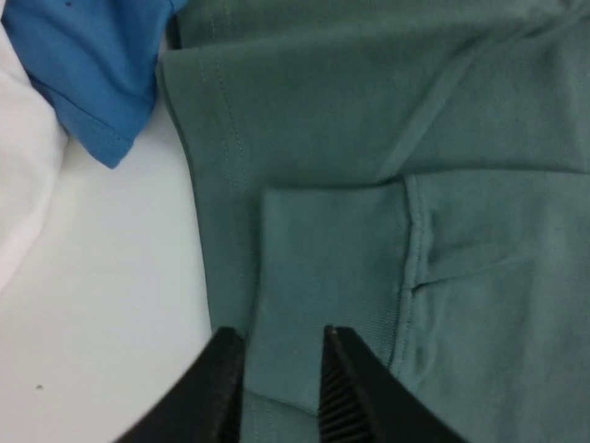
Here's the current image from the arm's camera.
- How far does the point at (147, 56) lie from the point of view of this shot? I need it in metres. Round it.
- 0.22 m
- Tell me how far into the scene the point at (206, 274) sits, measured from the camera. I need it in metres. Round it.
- 0.23 m
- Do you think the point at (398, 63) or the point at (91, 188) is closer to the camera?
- the point at (398, 63)
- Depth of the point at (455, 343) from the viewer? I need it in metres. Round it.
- 0.20 m
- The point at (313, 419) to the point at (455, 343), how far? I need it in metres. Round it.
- 0.06 m
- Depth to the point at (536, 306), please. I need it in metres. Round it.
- 0.19 m
